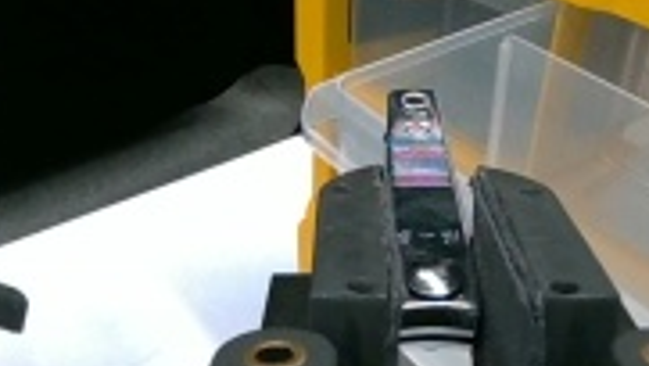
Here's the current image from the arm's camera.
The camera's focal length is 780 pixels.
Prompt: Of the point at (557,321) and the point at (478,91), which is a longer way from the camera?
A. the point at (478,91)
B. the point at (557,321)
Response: A

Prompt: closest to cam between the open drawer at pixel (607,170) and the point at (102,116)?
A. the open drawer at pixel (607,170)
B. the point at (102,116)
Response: A

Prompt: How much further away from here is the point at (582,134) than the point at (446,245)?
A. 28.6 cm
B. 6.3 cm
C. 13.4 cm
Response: C

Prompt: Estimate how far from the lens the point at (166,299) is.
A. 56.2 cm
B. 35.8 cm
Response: A

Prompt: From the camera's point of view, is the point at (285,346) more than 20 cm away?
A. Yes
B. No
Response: B

